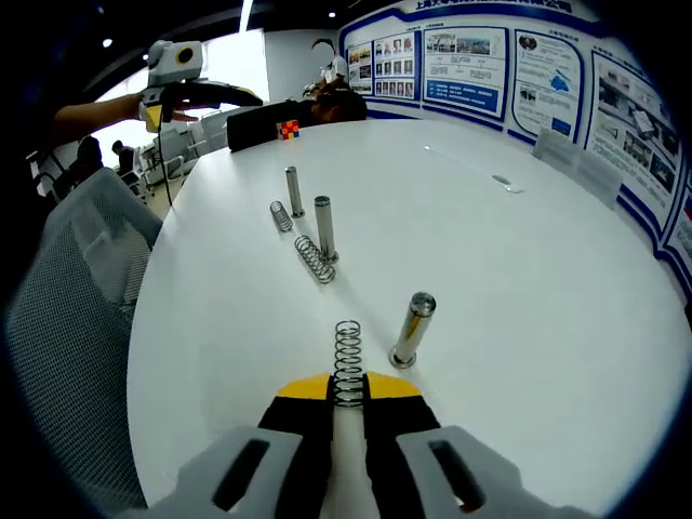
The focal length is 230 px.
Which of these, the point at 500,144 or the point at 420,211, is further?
the point at 500,144

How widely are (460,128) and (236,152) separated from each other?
37.46 inches

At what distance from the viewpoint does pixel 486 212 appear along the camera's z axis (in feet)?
0.842

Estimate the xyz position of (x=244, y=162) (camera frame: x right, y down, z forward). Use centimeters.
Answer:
(-24.5, -24.6, 45.3)

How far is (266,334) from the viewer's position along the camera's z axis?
5.69 inches

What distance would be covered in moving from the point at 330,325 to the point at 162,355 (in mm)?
140

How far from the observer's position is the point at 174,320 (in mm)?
150

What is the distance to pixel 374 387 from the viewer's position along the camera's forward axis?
0.093m

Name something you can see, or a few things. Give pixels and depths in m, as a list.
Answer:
- spring [347,362]: 0.129 m

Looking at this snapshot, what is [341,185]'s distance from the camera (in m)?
0.308

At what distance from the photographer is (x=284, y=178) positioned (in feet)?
1.123

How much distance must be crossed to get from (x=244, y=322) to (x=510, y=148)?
3.292 feet

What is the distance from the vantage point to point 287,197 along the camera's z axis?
0.292 meters

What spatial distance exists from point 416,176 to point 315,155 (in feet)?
0.744

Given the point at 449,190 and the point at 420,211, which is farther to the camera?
the point at 449,190

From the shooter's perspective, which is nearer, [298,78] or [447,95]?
[447,95]

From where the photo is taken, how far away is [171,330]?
0.468 feet

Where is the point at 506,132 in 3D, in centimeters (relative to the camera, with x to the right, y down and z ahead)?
(147.2, -127.7, 148.6)
